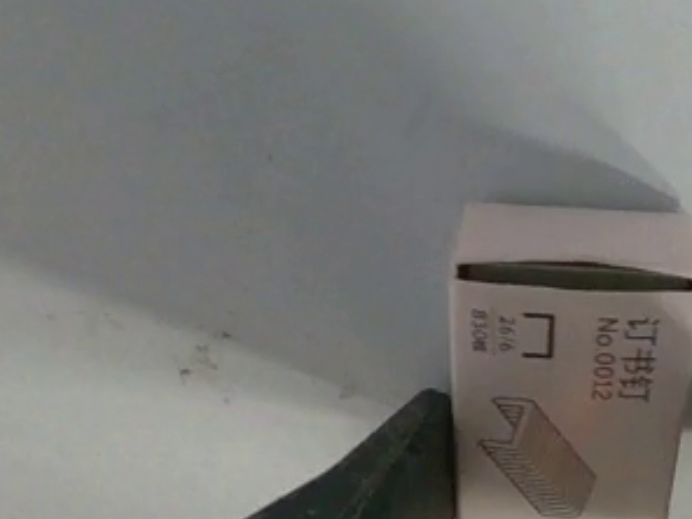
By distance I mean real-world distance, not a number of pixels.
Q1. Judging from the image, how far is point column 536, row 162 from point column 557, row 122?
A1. 0.6 centimetres

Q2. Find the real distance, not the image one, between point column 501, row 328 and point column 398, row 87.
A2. 3.2 centimetres

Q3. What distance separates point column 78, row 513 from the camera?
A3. 18.3 centimetres

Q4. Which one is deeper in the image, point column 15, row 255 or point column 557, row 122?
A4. point column 15, row 255

